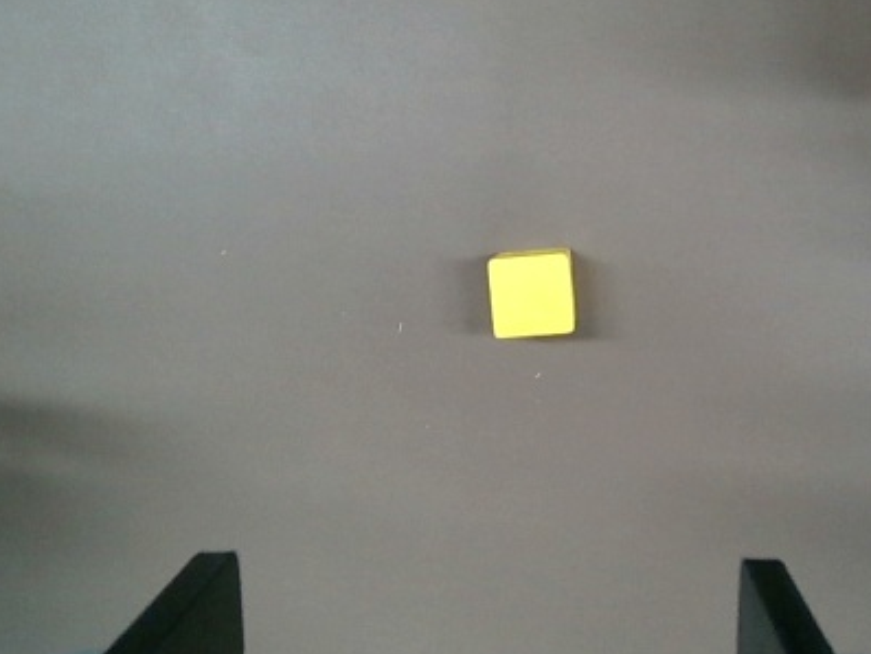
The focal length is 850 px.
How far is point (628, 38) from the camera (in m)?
0.544
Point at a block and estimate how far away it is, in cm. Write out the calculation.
Location: (529, 297)
Opposite edges: (487, 297), (577, 291)
Span in the image = sqrt((577 - 487)^2 + (297 - 291)^2) = 90 px
Actual span ≈ 5.5 cm
Distance from the camera = focal length * actual span / span in the image = 850 * 5.5 / 90 = 51.9 cm
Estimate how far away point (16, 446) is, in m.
0.599
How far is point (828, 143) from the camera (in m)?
0.545
